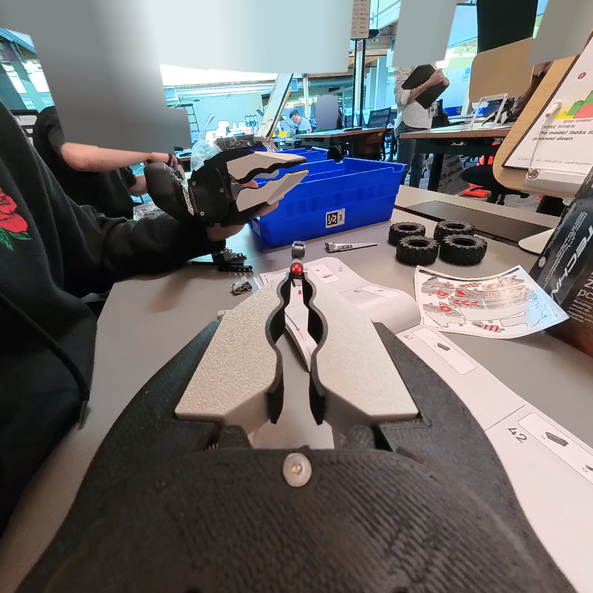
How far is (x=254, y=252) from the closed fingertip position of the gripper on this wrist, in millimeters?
304

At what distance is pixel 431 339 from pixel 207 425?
22.1 cm

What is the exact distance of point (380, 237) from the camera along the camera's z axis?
1.474ft

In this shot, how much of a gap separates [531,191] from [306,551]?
1.433 ft

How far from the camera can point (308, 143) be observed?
358.8 cm

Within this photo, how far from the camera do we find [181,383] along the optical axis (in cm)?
7.1

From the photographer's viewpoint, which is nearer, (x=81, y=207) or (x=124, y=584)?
(x=124, y=584)

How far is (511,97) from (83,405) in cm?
226.6

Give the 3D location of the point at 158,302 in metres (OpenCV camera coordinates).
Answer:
(-0.184, 0.008, 0.332)

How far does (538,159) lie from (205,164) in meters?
0.41

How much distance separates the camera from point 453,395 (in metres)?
0.07

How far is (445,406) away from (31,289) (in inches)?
11.98

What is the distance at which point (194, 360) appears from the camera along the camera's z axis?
78 mm

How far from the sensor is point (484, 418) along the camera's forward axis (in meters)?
0.17

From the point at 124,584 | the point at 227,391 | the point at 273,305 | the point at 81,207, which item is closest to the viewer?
the point at 124,584

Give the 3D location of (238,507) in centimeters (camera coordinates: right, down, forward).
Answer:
(-1.0, 3.8, 4.5)

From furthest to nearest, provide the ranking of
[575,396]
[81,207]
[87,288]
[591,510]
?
1. [87,288]
2. [81,207]
3. [575,396]
4. [591,510]

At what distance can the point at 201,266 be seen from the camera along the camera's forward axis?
413 mm

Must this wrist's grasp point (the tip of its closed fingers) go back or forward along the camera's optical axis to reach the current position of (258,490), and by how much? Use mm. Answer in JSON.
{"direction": "back", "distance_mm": 106}

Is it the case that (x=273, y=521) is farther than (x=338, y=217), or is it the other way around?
(x=338, y=217)

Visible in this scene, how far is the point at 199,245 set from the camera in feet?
1.30

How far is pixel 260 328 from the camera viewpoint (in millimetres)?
91

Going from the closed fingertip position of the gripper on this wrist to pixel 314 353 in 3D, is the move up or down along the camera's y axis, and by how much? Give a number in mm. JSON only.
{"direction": "down", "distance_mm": 34}

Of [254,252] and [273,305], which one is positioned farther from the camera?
[254,252]

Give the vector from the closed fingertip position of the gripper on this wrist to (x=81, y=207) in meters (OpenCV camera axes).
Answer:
(-0.311, -0.114, 0.206)

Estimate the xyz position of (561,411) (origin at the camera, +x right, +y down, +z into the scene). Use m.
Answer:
(0.182, 0.079, 0.170)

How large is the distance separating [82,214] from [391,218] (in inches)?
20.97
